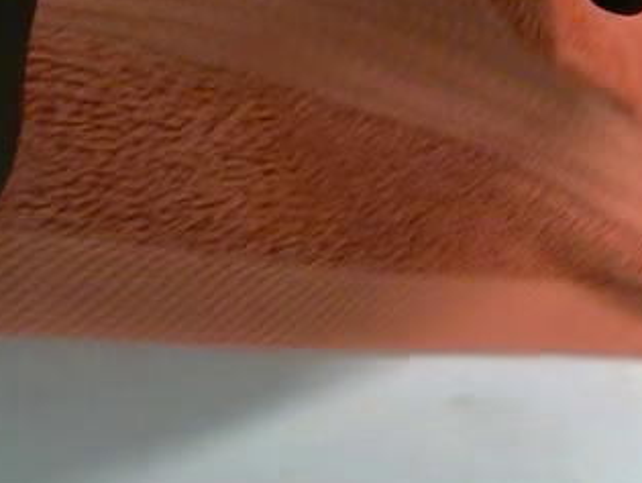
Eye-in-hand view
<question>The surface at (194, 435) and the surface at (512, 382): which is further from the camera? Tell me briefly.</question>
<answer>The surface at (512, 382), by depth.</answer>
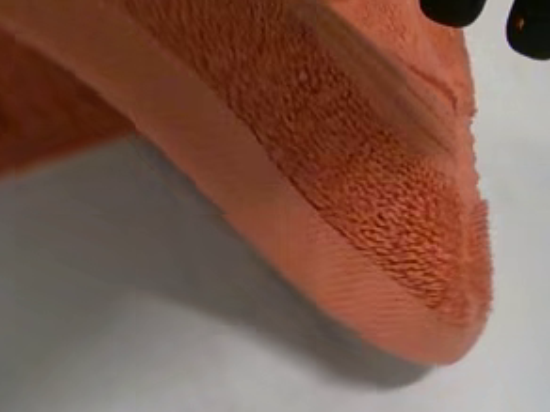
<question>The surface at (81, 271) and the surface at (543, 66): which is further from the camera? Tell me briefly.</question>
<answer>The surface at (543, 66), by depth.</answer>
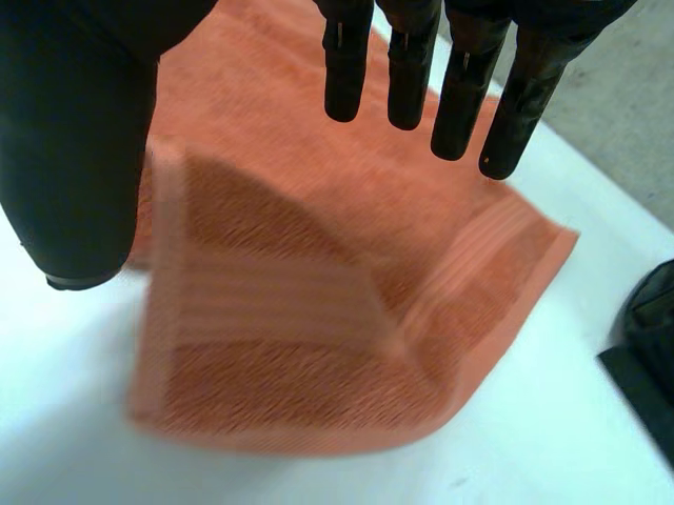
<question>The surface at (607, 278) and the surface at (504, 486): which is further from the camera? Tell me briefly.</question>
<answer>The surface at (607, 278), by depth.</answer>
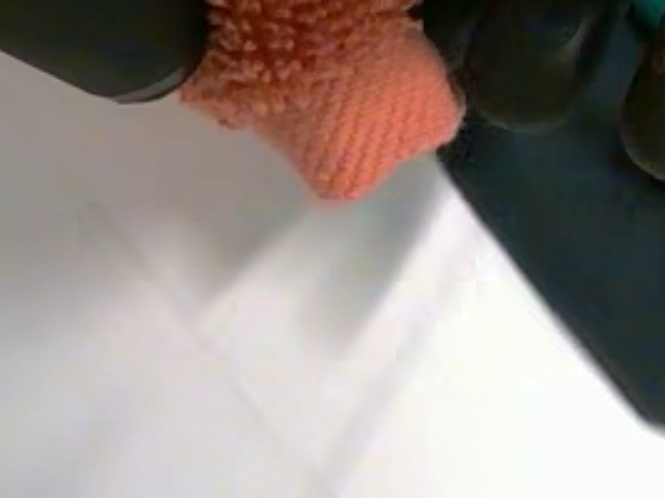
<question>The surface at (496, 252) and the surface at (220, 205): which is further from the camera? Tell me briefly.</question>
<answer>The surface at (496, 252), by depth.</answer>
